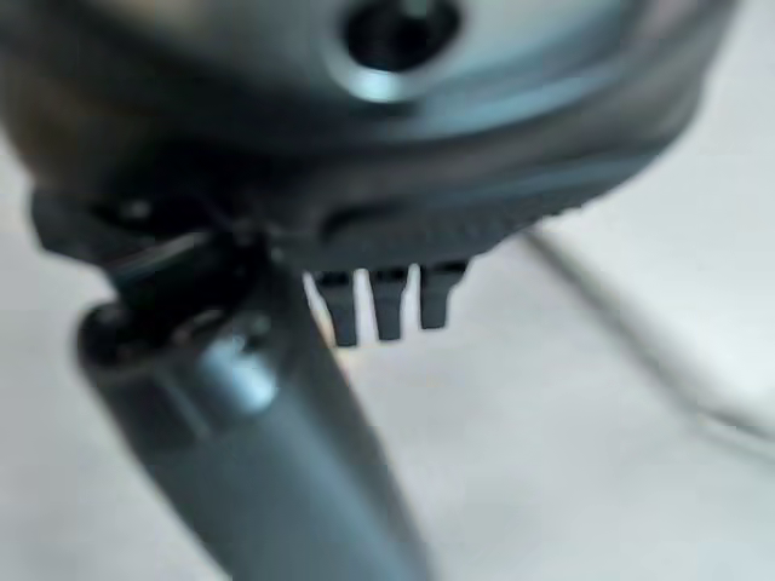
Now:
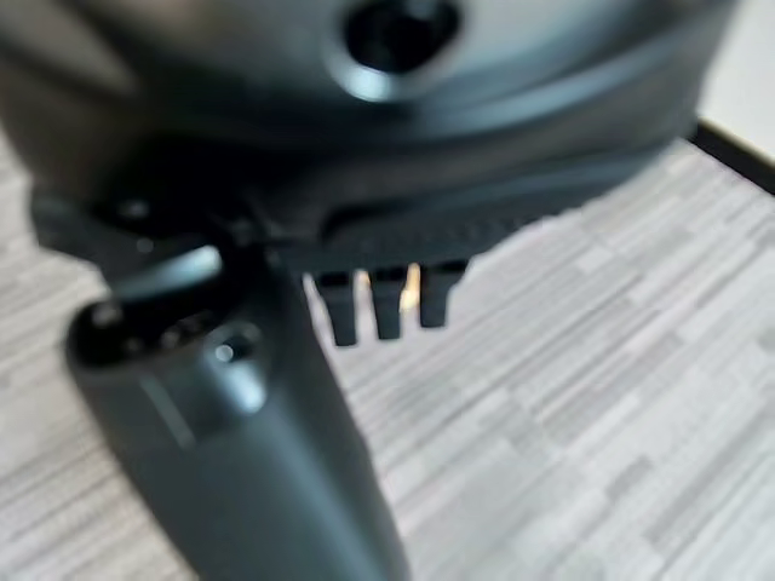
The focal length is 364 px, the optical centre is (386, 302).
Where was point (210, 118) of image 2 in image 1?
on the gripper
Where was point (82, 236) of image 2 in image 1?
on the gripper
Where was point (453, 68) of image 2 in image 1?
moved
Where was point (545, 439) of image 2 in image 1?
hidden
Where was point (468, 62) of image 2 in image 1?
moved
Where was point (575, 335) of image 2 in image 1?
[408, 392]
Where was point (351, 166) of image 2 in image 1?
on the gripper
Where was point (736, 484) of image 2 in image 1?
[512, 556]
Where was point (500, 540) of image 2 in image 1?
hidden
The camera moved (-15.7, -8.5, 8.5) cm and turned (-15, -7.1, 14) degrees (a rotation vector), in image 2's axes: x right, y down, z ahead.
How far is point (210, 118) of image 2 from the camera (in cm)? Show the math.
Same point in image 1: it moves with the camera, so can't triangulate
Depth by eye ≈ 4.5 cm
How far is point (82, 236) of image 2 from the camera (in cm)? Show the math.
Same point in image 1: it moves with the camera, so can't triangulate
Depth by eye ≈ 5.4 cm
